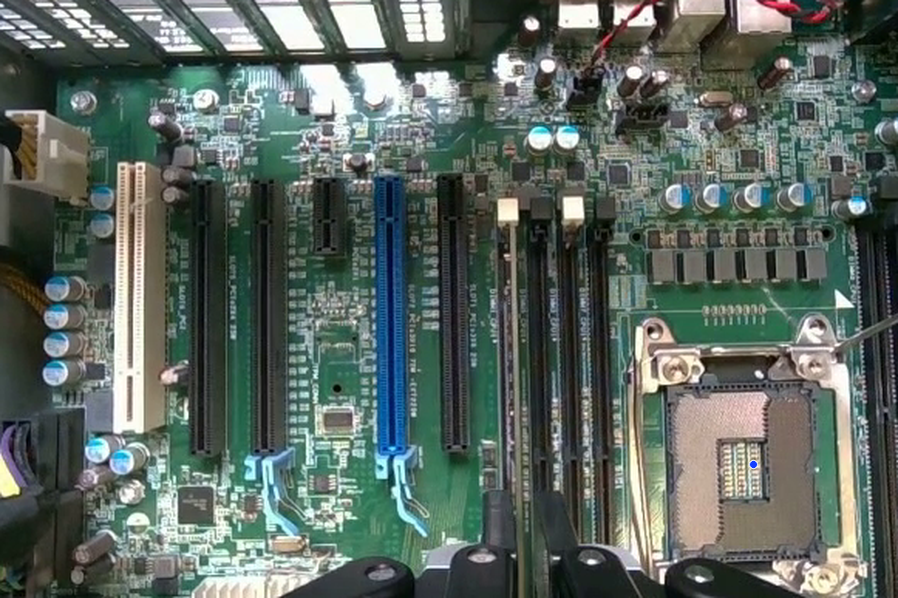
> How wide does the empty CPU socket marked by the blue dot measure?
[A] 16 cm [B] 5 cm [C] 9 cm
[B]
